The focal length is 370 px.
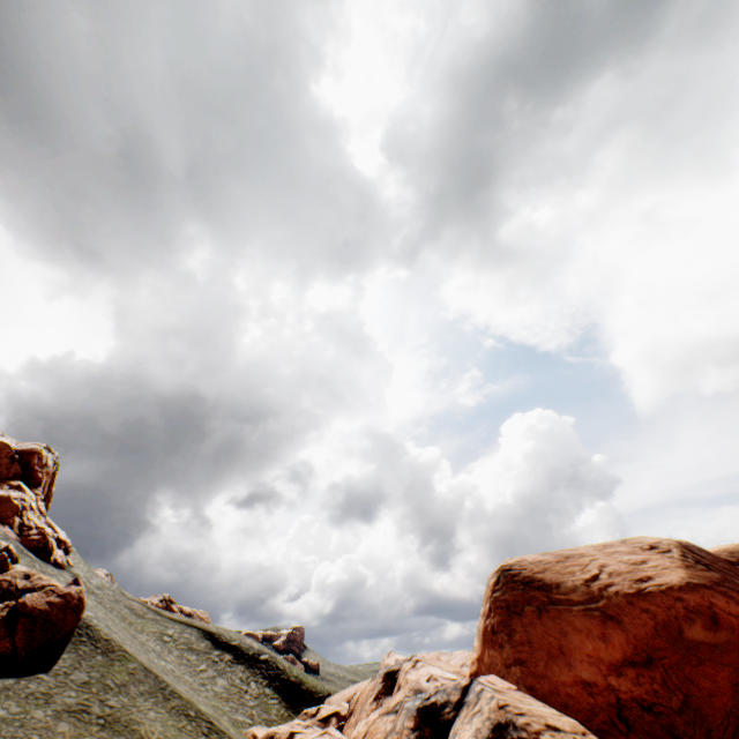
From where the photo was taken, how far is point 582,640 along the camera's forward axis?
45.0 ft

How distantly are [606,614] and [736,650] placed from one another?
4.17 metres

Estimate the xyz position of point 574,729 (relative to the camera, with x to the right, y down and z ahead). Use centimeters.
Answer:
(655, 1149, 1180)

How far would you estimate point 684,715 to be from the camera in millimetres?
12555

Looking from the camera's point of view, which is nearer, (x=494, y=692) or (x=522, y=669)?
(x=494, y=692)

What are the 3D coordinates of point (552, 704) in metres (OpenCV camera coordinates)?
(6.61, 12.11, 13.34)

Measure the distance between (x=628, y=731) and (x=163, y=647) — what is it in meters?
48.9

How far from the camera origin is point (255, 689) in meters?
43.2

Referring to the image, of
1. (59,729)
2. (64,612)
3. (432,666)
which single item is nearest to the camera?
(432,666)

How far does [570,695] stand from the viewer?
1308 centimetres

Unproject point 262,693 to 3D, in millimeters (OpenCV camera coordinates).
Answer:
(-12448, 37747, 43062)

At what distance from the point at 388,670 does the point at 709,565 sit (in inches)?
858

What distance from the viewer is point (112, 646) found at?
2922 cm

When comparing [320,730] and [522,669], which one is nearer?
[522,669]

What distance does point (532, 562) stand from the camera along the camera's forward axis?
17.7 m

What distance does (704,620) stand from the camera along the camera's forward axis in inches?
523

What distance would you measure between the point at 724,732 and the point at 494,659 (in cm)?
738

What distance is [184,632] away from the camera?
4822 cm

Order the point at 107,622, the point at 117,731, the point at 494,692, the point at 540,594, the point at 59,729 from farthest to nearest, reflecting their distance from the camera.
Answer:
the point at 107,622, the point at 117,731, the point at 59,729, the point at 540,594, the point at 494,692

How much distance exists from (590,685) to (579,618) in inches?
78.5

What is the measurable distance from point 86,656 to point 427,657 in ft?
82.2

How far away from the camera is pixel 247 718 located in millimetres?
37344
